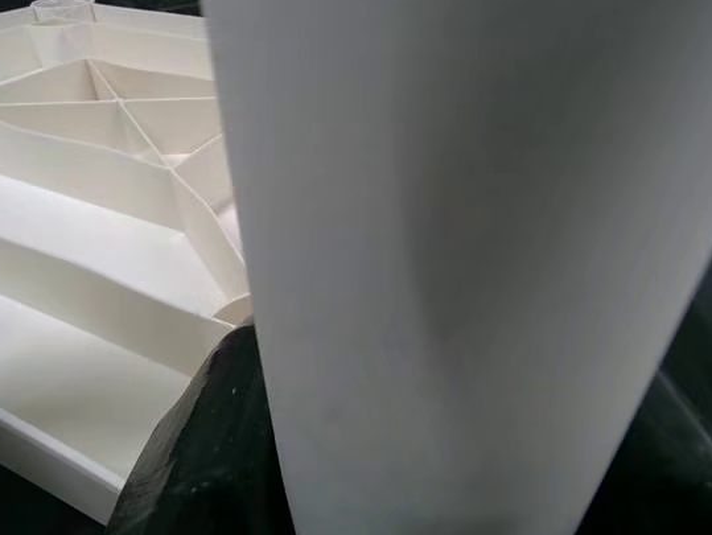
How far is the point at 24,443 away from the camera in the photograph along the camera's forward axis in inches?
4.94

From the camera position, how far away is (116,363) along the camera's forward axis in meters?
0.166

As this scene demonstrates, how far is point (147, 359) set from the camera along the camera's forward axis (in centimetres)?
16.7

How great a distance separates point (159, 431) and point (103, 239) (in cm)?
17.5

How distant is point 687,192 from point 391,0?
3.3cm

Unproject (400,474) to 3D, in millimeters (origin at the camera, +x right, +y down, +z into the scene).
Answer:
(5, 21, 55)

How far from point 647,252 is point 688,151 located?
0.010 metres

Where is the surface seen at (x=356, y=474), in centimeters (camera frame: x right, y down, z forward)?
(0.0, 2.2, 5.6)

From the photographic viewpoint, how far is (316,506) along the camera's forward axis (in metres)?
0.059

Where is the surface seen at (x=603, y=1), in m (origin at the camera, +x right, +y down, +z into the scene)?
(0.019, -0.020, 0.040)

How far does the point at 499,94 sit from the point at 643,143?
0.014 metres

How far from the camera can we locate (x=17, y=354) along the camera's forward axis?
0.555ft

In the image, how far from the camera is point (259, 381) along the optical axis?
0.204ft

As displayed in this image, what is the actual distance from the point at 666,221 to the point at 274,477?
0.157ft

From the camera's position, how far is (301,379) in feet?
0.179

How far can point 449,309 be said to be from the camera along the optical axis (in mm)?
54

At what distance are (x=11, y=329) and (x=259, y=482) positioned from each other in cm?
16.0

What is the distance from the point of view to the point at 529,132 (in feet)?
0.150

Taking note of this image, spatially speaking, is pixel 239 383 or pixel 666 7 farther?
pixel 239 383

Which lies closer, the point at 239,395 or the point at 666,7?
the point at 666,7
